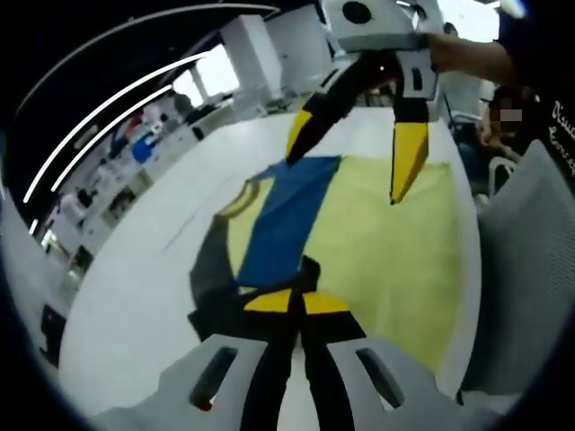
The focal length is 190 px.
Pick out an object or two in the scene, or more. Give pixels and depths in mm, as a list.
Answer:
- blue panel (284, 220): 315 mm
- tan collar (236, 199): 407 mm
- garment (376, 252): 227 mm

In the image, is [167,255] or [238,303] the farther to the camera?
[167,255]

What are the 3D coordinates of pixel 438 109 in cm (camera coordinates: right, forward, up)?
(10.5, 9.4, 7.5)

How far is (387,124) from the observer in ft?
1.54

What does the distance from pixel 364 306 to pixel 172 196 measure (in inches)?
25.85

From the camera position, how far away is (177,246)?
0.36m

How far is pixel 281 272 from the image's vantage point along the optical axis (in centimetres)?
24.7

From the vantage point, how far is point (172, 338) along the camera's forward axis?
20.7cm

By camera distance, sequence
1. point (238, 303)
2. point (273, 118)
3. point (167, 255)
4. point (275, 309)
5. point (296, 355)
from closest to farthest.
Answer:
point (275, 309), point (296, 355), point (238, 303), point (167, 255), point (273, 118)

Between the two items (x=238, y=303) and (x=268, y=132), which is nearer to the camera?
(x=238, y=303)

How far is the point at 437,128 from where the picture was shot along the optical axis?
0.39 m

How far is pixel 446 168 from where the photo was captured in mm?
283

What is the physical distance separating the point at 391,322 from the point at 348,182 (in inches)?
9.78

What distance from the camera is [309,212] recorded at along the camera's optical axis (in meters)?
0.31

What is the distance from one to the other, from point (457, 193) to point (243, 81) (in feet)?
16.16

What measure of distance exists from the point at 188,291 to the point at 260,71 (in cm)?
443.5

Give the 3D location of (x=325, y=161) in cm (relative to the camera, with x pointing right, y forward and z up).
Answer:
(6.8, 40.1, 10.9)

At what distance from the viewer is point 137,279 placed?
1.067 ft
